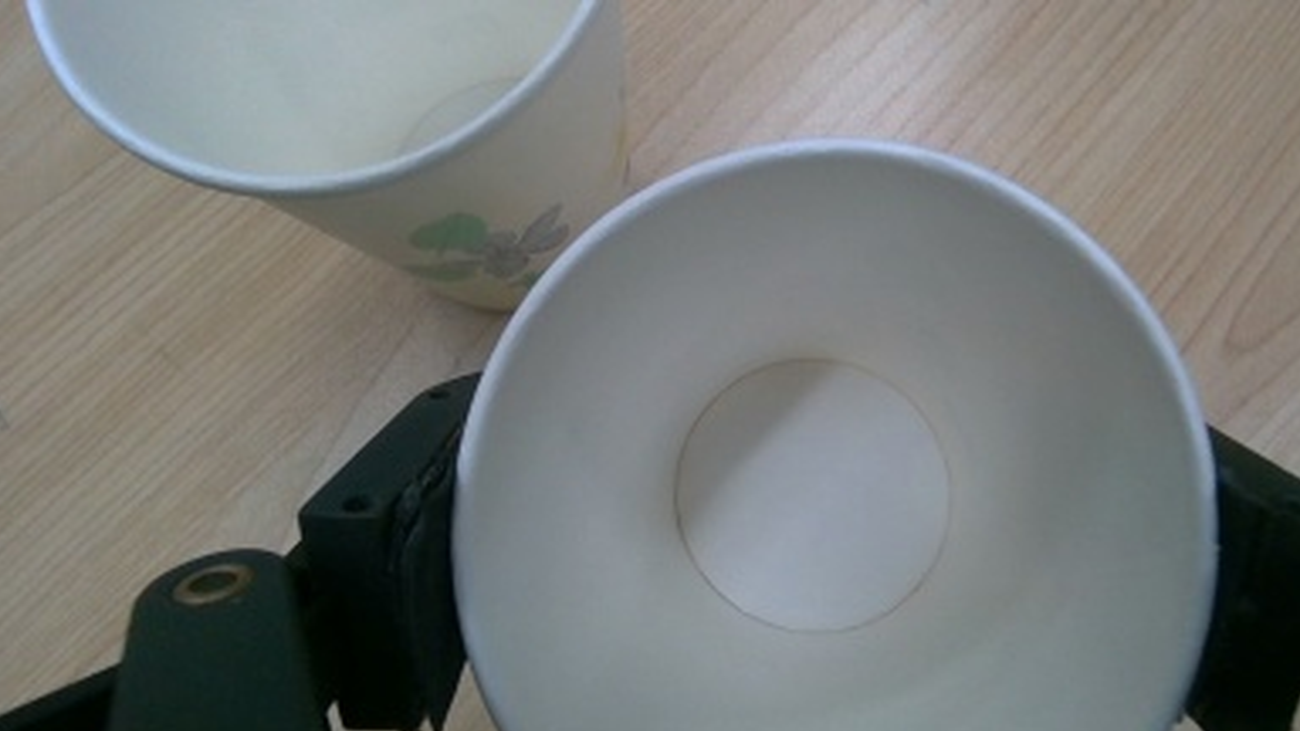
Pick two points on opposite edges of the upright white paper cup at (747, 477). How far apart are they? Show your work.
Physical span ≈ 7.4 cm
Opposite edges: (462, 477), (1213, 477)
Span in pixels = 1213 - 462 = 751 px
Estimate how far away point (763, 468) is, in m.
0.135
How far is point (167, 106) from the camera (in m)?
0.096
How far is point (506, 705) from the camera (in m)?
0.070
